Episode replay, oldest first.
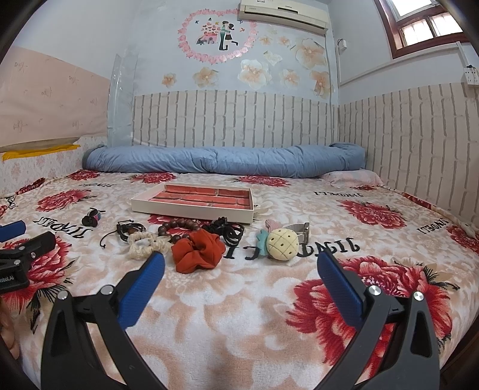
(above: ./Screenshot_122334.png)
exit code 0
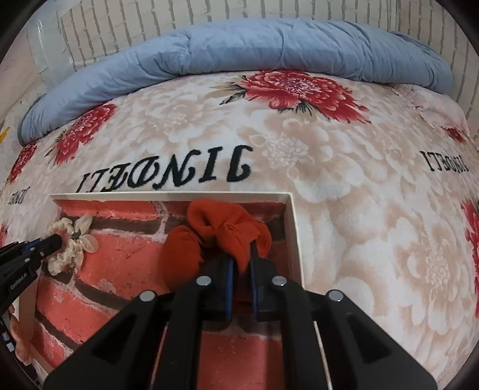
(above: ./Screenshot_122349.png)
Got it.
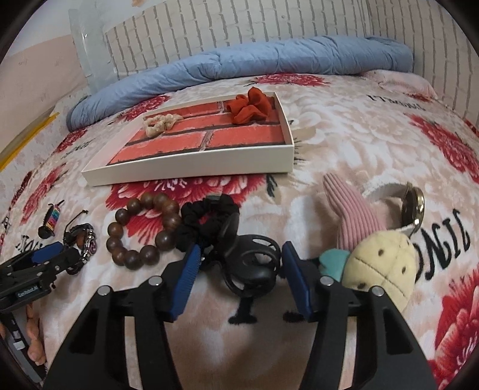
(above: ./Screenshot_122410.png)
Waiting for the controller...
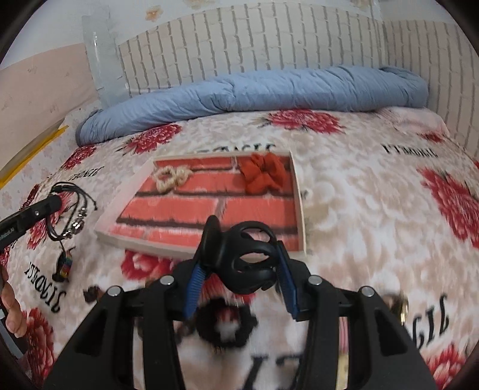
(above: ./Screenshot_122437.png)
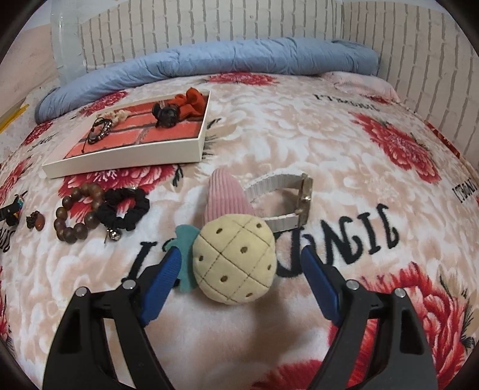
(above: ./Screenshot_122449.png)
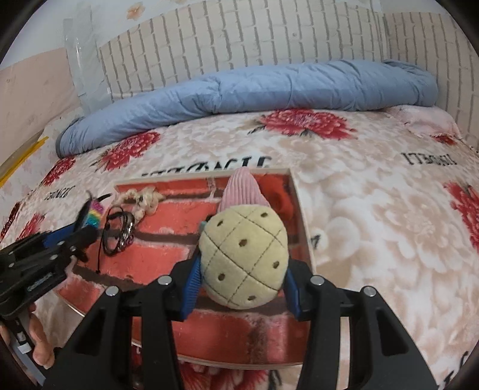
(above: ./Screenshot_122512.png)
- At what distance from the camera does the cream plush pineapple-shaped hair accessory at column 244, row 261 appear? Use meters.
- 0.089 m
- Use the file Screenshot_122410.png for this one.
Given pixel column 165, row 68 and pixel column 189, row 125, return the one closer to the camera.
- pixel column 189, row 125
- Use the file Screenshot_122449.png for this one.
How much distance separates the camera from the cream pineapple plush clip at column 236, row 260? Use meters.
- 0.105 m
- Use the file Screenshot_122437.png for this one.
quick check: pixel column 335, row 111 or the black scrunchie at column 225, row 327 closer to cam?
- the black scrunchie at column 225, row 327
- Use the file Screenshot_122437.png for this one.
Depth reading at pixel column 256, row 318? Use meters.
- 0.167 m
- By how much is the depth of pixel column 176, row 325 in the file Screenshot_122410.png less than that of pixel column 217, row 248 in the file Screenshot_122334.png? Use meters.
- 0.156 m
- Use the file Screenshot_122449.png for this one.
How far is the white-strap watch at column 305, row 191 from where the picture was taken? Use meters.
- 0.147 m
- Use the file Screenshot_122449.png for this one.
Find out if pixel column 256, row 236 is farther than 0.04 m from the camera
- yep
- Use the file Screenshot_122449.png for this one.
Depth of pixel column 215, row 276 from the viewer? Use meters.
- 0.104 m
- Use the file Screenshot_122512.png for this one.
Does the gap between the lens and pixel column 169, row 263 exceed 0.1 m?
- yep
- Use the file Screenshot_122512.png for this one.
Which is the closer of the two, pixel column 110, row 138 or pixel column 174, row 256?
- pixel column 174, row 256
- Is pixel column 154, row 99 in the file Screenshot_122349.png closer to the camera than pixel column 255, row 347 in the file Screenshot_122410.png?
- nope
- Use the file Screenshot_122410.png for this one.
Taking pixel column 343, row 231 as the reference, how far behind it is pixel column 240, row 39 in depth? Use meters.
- 0.725 m
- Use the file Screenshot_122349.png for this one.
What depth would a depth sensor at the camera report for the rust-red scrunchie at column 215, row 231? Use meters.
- 0.115 m
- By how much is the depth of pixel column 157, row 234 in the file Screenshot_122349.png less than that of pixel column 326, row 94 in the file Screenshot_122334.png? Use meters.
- 1.199 m
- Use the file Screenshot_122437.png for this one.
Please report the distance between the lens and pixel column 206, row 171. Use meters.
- 0.393 m
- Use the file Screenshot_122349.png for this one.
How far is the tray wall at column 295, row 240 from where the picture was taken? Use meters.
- 0.125 m
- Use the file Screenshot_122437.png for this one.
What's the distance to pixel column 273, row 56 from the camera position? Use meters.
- 0.864 m
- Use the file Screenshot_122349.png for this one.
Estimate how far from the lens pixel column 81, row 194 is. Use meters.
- 0.162 m
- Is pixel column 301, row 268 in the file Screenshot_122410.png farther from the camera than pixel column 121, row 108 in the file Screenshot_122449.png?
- nope
